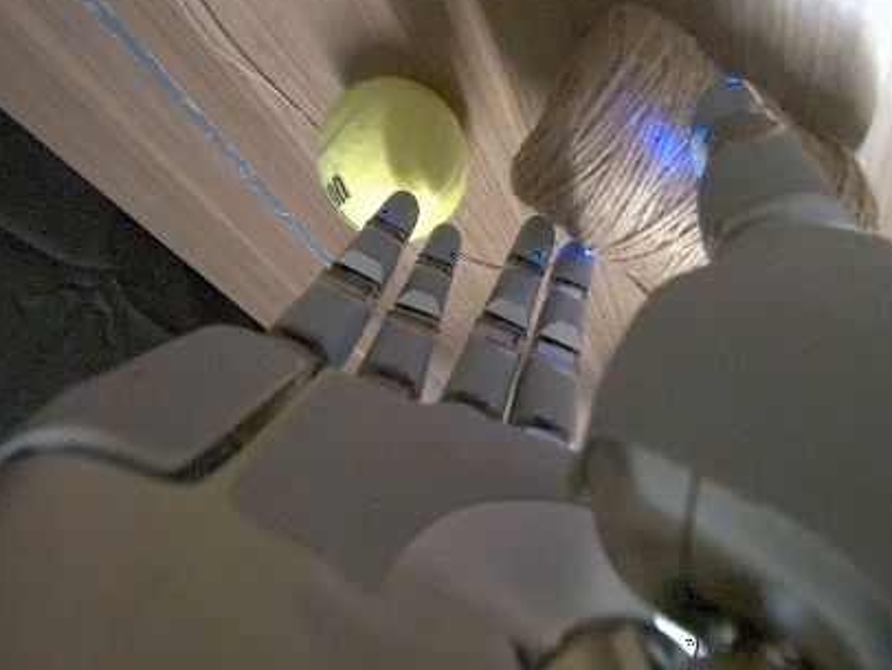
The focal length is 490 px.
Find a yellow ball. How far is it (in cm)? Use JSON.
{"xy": [392, 141], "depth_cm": 19.4}
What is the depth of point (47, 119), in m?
0.409
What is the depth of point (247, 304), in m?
0.611
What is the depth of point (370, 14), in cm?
20.6
